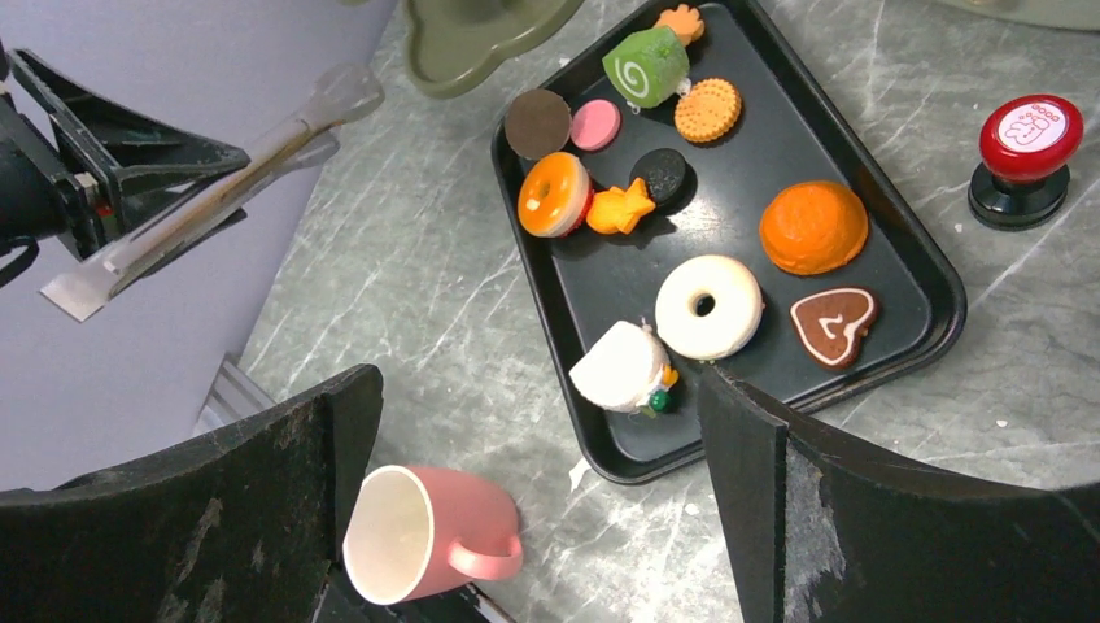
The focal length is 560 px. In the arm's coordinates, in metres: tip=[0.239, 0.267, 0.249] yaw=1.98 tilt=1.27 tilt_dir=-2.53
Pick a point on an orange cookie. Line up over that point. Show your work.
Orange cookie: pixel (708, 109)
Spot straight below the gripper: (767, 452)
Offset right in the picture ~ -0.008 m
Offset up in the picture ~ 0.241 m
Picture right, in the arm's axes = (cos(yaw), sin(yaw)) = (cos(1.98), sin(1.98)) = (-0.398, 0.917)
Picture up, in the arm's axes = (-sin(yaw), cos(yaw)) = (-0.917, -0.398)
Move = offset right * picture right + offset up * picture up = -0.008 * (-0.398, 0.917) + 0.241 * (-0.917, -0.398) = (-0.218, -0.103) m
Goal = tip + move = (0.239, 0.267) + (-0.218, -0.103) = (0.021, 0.164) m
Distance to move = sqrt((-0.218)**2 + (-0.103)**2) = 0.241 m
Lined up already (within 0.02 m)? 0.241 >= 0.02, so no
